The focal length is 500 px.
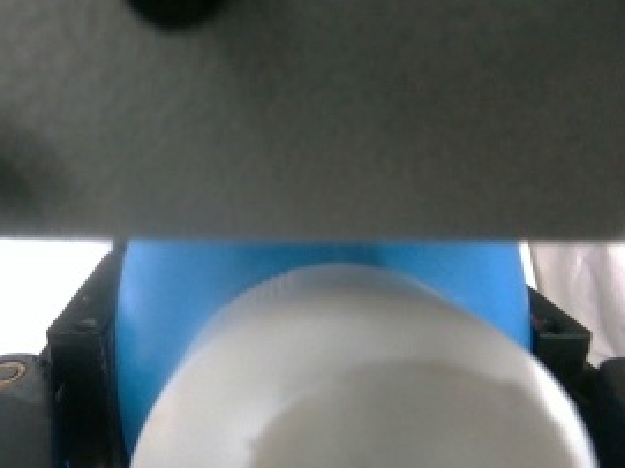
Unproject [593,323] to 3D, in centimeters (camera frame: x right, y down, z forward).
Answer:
(18.5, 6.0, 35.8)

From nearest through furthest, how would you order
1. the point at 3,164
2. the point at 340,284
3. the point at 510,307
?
1. the point at 3,164
2. the point at 340,284
3. the point at 510,307

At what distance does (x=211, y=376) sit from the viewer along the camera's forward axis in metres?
0.06

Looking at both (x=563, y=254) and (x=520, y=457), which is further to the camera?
(x=563, y=254)

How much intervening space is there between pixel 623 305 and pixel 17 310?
1.213 feet

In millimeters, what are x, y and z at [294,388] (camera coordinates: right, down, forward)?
(-2, 19, 60)

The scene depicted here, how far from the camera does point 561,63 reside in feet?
0.17

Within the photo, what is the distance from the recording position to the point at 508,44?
51mm

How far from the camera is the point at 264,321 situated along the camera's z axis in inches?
2.63

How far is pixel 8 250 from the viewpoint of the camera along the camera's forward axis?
26.0cm

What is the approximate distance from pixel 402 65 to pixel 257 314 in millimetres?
36

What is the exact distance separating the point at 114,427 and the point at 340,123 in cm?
6.5

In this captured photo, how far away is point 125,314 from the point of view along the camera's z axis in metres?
0.09

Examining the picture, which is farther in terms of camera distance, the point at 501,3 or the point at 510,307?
the point at 510,307

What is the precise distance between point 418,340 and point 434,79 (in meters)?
0.03

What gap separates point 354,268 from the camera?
0.250 ft

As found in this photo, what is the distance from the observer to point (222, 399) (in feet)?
0.20

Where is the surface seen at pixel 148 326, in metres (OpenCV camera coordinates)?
(-0.028, 0.016, 0.082)

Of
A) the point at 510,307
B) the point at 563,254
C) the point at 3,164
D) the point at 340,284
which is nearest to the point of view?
the point at 3,164

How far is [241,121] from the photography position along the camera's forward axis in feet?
0.17

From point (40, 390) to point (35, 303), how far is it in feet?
0.74

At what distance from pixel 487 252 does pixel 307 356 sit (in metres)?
0.04

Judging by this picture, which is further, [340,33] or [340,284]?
[340,284]
